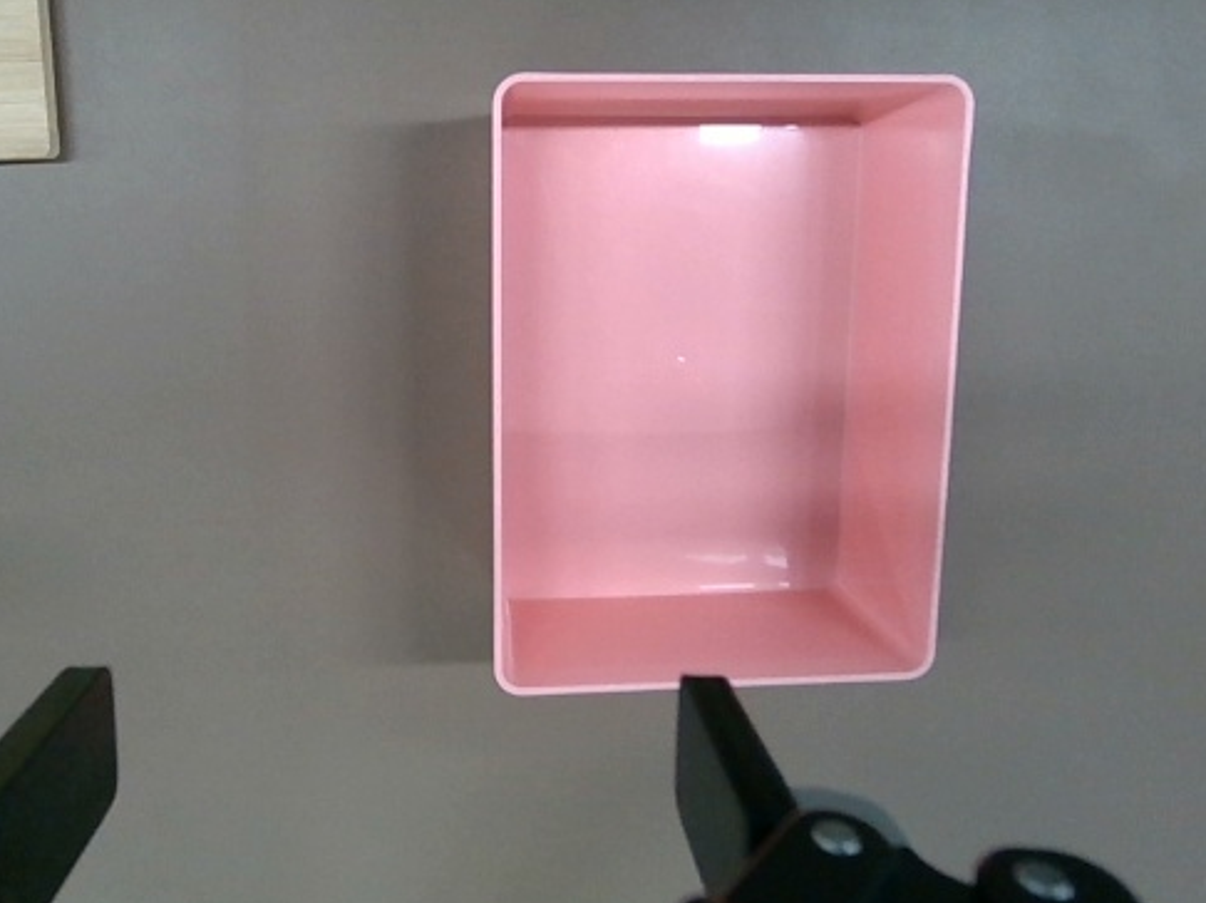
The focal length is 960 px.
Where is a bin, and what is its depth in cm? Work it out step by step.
Position in the image: (909, 388)
Endpoints: (495, 384), (954, 384)
Span in the image = 954 - 495 = 459 px
Physical span ≈ 25.3 cm
Depth = focal length * physical span / span in the image = 960 * 25.3 / 459 = 52.9 cm
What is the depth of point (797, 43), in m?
0.564
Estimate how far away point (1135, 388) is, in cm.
60.7
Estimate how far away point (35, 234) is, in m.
0.556
